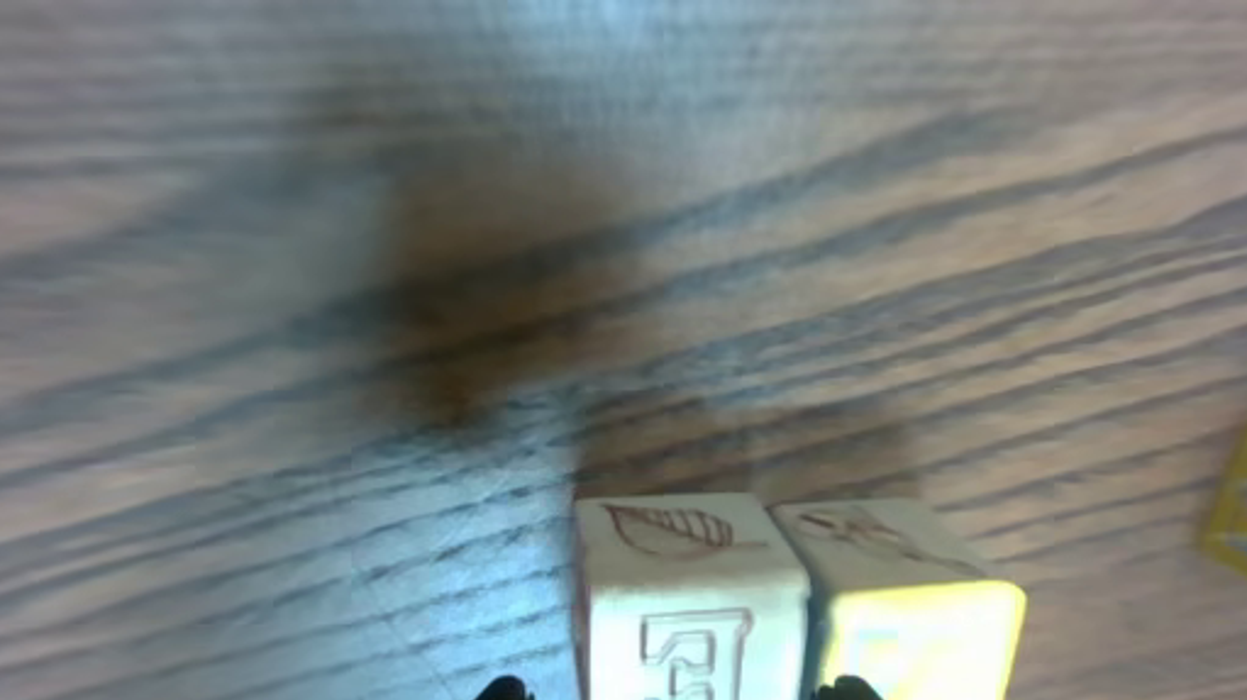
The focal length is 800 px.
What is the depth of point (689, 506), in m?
0.129
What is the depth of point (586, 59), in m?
0.108
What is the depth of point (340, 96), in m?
0.104
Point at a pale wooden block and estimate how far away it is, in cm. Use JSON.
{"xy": [694, 574], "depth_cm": 10.7}
